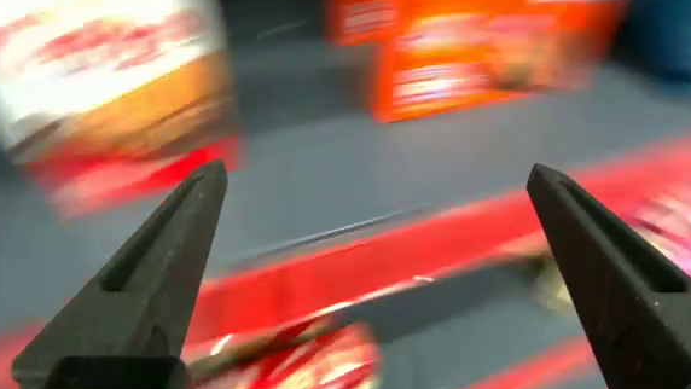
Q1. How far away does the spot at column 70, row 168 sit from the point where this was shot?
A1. Around 244 millimetres.

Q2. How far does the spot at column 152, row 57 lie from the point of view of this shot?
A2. Around 221 millimetres.

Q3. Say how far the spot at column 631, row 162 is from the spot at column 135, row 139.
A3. Around 350 millimetres.

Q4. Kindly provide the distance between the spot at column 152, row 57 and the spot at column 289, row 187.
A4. Around 112 millimetres.

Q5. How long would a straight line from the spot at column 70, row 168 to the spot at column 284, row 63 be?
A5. Around 226 millimetres.

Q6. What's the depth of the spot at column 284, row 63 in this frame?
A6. Around 403 millimetres.

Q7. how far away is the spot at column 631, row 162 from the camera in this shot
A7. Around 291 millimetres.

